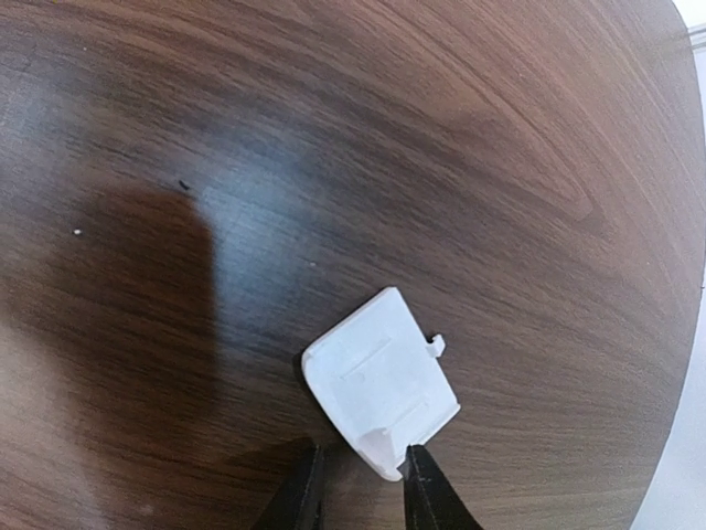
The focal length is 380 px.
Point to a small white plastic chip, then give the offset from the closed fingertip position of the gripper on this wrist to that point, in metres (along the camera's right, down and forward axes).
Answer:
(381,381), offset (0.005, -0.022, 0.008)

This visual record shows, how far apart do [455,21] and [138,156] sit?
0.372ft

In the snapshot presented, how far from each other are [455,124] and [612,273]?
0.12m

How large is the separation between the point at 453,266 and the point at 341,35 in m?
0.08

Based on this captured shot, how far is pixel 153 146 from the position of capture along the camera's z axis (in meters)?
0.08

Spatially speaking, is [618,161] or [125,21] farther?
[618,161]

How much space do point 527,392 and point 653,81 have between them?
10.29 inches

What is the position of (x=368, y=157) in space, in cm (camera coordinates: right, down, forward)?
(0.3, -2.9, 10.0)

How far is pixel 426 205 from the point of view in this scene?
0.355ft

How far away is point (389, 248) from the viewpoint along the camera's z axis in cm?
10.3

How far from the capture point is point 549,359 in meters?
0.14

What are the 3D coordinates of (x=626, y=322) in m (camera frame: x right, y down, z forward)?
(0.149, 0.033, 0.170)

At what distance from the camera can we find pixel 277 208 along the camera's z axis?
90 millimetres

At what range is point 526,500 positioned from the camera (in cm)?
13.9

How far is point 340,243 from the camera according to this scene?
0.318 feet

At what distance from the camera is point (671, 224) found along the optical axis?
20.5 cm

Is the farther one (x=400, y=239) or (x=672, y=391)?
(x=672, y=391)

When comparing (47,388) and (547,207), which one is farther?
(547,207)
